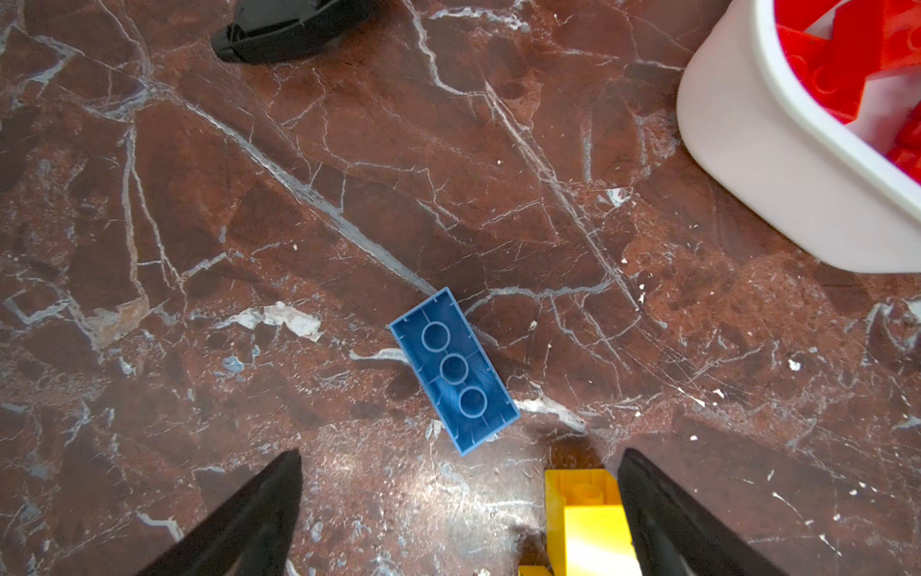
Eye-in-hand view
In this shot, the vertical image direction of the white rounded plastic tub at pixel (807, 174) with respect to the blue brick at pixel (452, 366) is up.
To line up with the gripper, the white rounded plastic tub at pixel (807, 174) must be moved to the left in this image.
In this picture, the blue brick at pixel (452, 366) is positioned, with respect to the white rounded plastic tub at pixel (807, 174), to the left.
